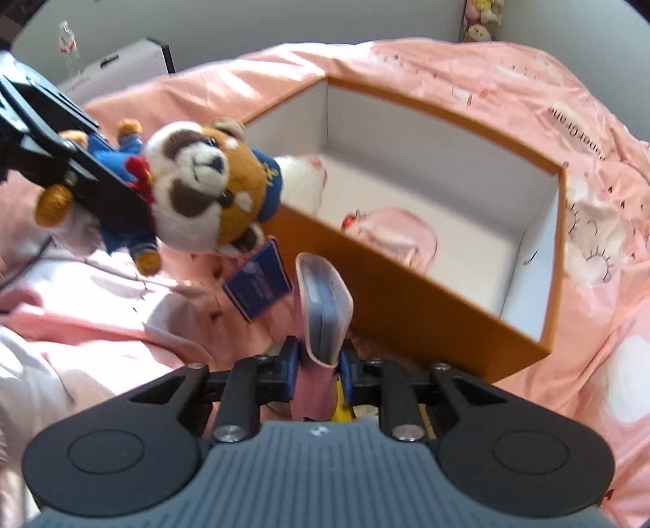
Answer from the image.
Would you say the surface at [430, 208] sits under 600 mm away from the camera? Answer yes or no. Yes.
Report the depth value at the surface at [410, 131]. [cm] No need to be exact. 32 cm.
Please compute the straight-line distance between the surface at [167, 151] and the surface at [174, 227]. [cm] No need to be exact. 3 cm.
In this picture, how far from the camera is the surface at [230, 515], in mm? 35 mm.
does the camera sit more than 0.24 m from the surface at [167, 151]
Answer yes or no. No.
